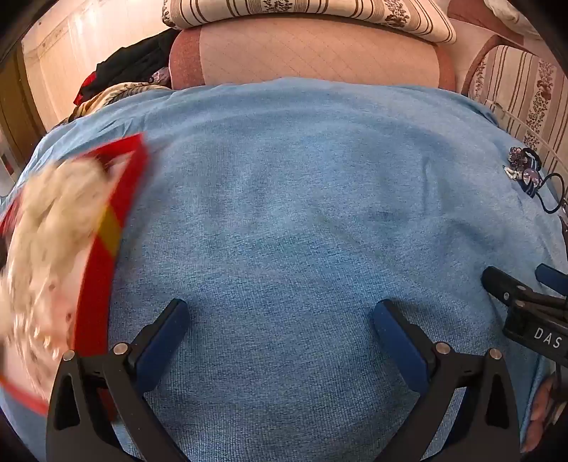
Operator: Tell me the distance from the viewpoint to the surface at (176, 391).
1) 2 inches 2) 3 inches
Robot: 2
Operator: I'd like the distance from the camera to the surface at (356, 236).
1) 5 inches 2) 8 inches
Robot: 1
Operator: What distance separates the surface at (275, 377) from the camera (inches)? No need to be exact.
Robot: 3 inches.
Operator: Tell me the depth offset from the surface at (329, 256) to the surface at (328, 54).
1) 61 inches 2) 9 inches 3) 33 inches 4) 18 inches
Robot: 2
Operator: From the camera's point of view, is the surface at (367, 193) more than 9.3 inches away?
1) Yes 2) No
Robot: 2
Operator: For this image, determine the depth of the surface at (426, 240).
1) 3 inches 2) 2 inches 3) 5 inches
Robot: 3
